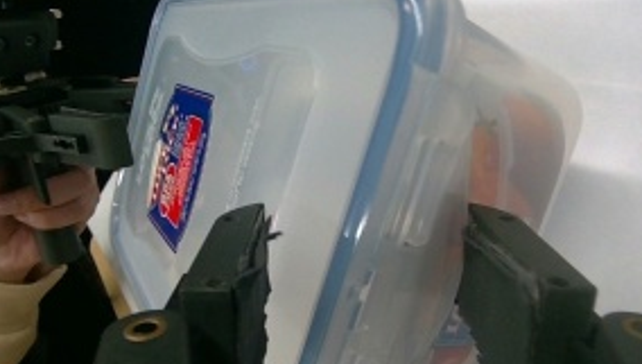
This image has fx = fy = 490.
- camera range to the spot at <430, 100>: 82 millimeters
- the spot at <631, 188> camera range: 141 millimeters
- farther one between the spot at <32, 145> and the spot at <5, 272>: the spot at <5, 272>
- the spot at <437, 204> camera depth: 88 millimeters
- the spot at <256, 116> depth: 152 millimeters
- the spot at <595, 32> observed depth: 174 millimeters
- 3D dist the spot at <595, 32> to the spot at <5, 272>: 353 millimeters
